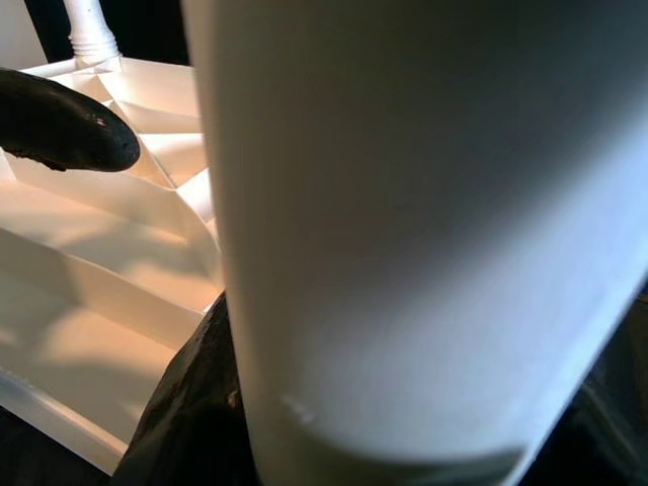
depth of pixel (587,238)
5.1 centimetres
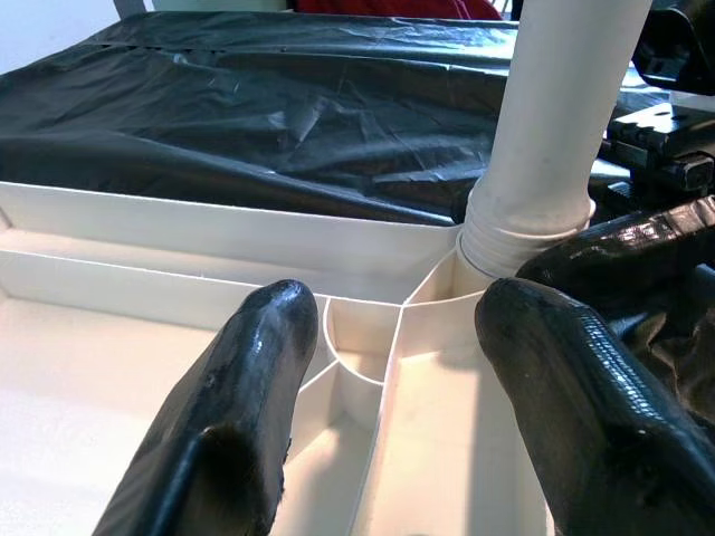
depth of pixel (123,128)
34.0 centimetres
